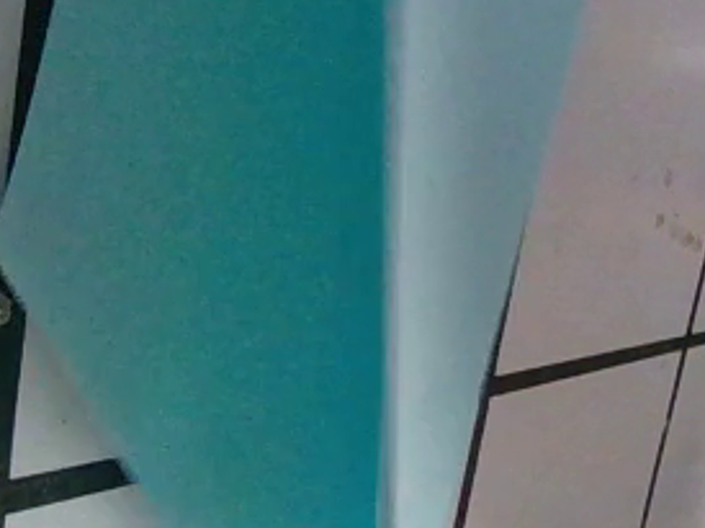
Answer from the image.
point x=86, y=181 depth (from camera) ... 103 mm
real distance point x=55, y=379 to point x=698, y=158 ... 174 mm
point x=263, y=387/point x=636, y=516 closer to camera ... point x=263, y=387
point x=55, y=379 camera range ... 109 mm
